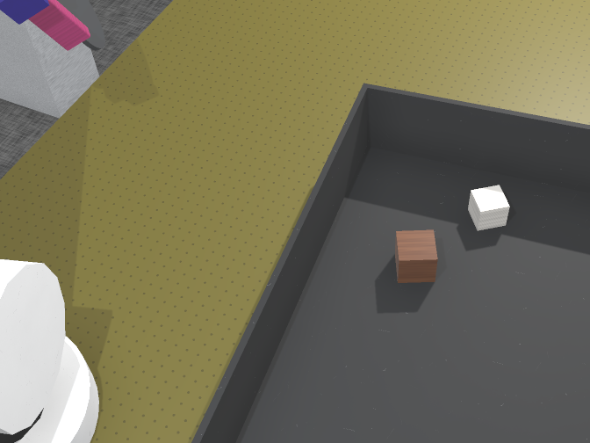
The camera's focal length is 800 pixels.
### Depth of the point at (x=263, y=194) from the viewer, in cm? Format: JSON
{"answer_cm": 73.3}

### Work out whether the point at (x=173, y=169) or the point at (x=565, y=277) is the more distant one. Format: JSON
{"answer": "point at (x=173, y=169)"}

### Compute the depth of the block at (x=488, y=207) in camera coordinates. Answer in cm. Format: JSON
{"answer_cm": 66.9}

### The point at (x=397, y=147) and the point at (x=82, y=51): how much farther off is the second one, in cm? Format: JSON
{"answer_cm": 148.3}

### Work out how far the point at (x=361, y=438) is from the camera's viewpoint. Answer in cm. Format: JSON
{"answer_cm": 57.2}

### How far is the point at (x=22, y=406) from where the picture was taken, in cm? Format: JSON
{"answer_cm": 49.6}

